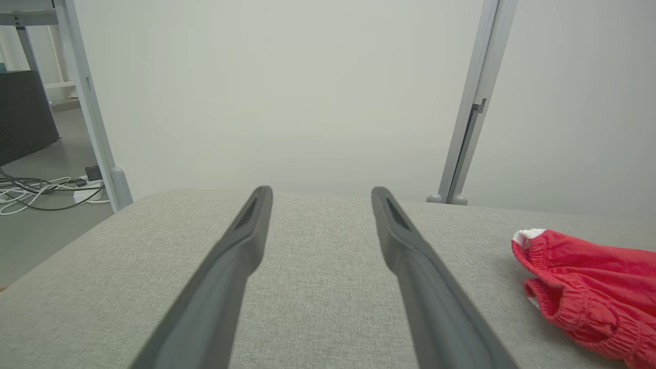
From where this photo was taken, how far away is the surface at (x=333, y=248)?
0.309 m
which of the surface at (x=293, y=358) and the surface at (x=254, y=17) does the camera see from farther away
the surface at (x=254, y=17)
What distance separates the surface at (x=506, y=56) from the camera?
0.562 m
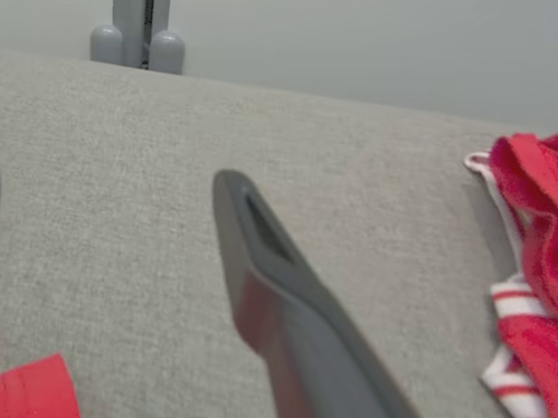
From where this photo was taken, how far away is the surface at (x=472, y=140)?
0.337 m
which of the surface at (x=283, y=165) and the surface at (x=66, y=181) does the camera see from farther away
the surface at (x=283, y=165)
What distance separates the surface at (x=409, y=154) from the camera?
0.310 m
